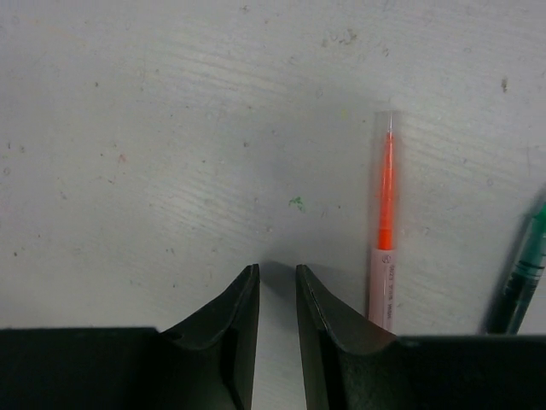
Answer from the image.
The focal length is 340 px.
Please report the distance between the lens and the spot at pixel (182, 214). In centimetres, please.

around 15.7 cm

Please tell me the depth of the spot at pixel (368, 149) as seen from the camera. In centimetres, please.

around 13.5 cm

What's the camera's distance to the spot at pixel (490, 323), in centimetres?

around 13.8 cm

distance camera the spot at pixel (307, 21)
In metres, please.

around 0.129 m

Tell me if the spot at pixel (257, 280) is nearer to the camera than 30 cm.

yep

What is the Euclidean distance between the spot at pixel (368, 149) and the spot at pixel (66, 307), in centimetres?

around 17.8 cm

